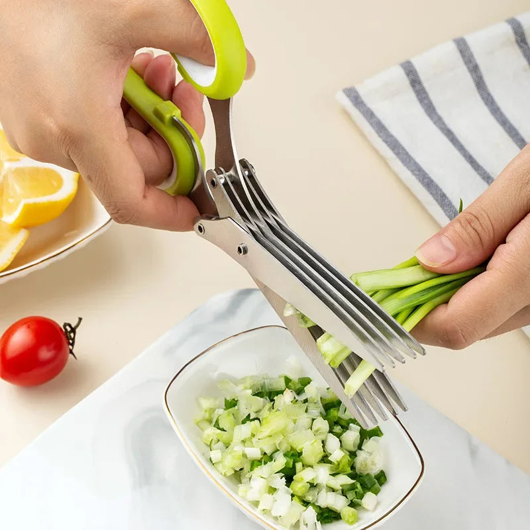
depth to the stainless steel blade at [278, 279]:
42.9 cm
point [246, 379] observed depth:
52.7 cm
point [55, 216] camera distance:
59.0 cm
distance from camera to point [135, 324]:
58.3 cm
